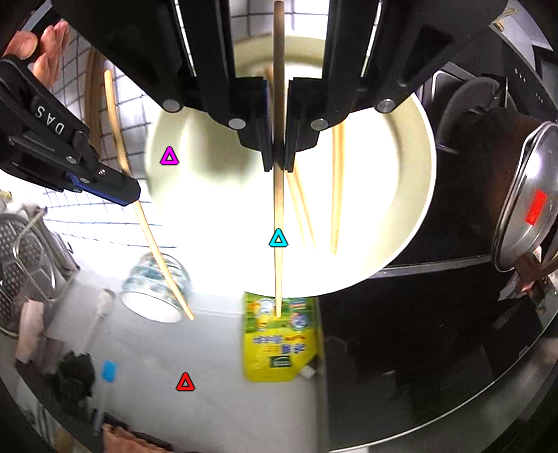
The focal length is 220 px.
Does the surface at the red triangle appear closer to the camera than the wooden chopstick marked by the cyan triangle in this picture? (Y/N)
N.
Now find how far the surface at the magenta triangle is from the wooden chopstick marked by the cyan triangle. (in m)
Approximately 0.152 metres.
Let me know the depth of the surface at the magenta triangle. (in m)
Approximately 0.202 metres.
